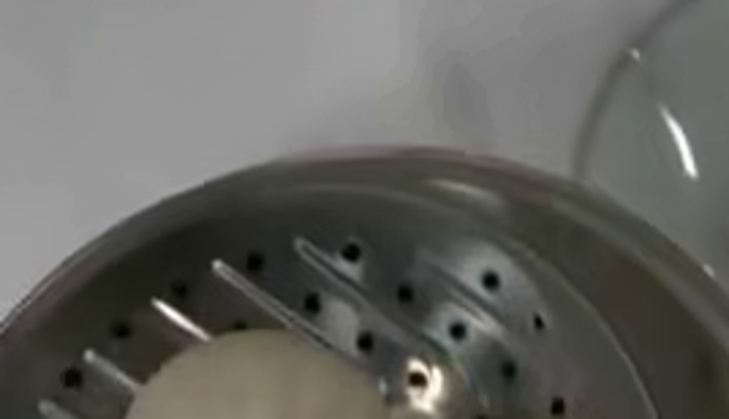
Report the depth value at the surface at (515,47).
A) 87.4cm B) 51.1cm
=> B)
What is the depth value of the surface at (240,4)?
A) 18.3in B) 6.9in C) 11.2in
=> A)
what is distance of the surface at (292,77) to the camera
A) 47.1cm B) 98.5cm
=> A)
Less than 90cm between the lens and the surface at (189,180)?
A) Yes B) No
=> A)
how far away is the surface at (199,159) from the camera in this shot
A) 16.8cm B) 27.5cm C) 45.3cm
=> C)
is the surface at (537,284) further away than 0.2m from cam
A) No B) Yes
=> B)
